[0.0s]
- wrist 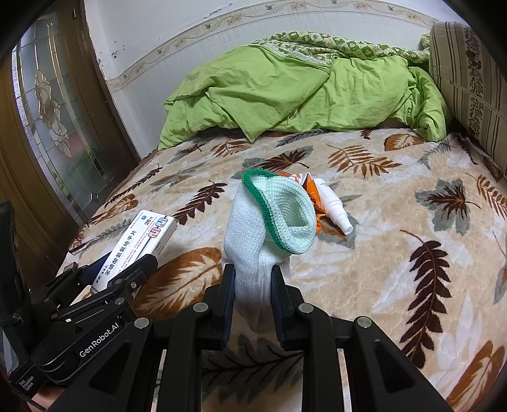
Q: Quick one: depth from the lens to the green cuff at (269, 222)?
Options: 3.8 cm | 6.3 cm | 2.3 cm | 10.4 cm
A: 10.4 cm
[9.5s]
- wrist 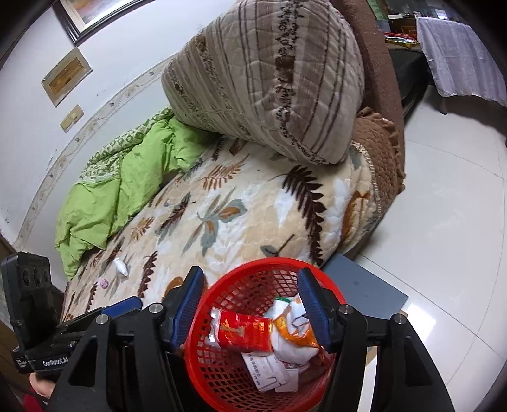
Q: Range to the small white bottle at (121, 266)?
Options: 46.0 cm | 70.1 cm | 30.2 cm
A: 46.0 cm
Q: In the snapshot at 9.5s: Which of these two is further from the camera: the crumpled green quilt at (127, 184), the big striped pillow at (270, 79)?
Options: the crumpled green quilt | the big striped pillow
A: the crumpled green quilt
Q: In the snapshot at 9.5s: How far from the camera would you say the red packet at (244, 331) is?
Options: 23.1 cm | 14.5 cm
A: 23.1 cm
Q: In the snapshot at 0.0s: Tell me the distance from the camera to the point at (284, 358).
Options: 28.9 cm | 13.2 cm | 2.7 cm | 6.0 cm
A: 13.2 cm
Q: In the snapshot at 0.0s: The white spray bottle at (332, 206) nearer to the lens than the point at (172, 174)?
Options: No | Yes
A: Yes
